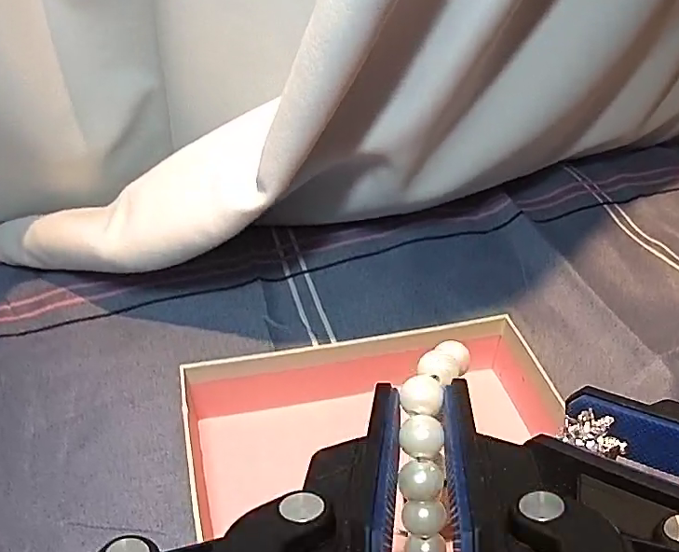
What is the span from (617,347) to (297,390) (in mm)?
215

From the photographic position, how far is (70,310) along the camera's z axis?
0.406 m

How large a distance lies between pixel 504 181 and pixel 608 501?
0.403 meters

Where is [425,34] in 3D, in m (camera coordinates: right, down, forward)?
(0.046, -0.137, 0.304)

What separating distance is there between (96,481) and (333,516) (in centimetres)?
27.1

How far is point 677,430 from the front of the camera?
12.0 cm

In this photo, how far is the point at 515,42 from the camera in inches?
13.85

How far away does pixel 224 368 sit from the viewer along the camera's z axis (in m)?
0.312

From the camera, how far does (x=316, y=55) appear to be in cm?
24.6

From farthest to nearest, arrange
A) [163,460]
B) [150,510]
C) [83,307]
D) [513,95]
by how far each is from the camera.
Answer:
[83,307] → [513,95] → [163,460] → [150,510]

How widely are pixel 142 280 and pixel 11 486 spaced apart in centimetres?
19.1

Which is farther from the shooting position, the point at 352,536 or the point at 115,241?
the point at 115,241

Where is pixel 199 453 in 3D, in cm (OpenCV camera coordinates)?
(-8.1, 10.0, 30.8)

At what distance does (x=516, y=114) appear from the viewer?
14.97 inches

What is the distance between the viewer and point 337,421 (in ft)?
1.104

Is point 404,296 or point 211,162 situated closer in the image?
point 211,162

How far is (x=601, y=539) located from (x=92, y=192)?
45.1 cm

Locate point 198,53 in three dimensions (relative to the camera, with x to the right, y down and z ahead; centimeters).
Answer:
(-9.3, -13.9, 33.8)

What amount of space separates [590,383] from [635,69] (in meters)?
0.283

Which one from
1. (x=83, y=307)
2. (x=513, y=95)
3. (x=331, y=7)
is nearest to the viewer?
(x=331, y=7)

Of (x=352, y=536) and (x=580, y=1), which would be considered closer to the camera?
(x=352, y=536)

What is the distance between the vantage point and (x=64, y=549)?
0.262 m

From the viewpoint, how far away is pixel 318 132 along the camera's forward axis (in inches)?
10.89
